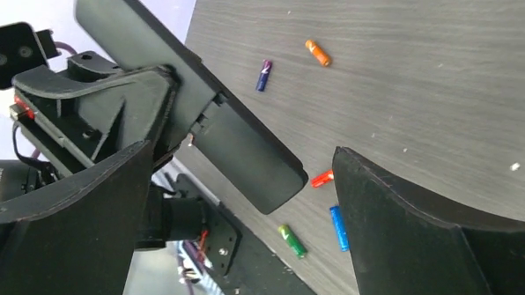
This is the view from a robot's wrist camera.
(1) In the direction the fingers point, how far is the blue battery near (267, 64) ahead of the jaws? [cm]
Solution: Around 26.1cm to go.
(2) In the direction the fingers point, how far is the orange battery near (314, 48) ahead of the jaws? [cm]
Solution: Around 22.6cm to go.
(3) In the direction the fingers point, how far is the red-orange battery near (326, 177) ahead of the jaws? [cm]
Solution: Around 9.3cm to go.
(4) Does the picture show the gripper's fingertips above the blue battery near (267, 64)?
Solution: No.
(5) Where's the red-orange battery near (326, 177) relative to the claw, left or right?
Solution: Right, no doubt.
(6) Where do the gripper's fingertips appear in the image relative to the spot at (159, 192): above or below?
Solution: The gripper's fingertips appear above the spot at (159, 192) in the image.
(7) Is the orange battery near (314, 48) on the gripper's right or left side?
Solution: Right, that's it.
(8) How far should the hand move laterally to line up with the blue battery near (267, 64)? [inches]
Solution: Approximately 1.1in right.
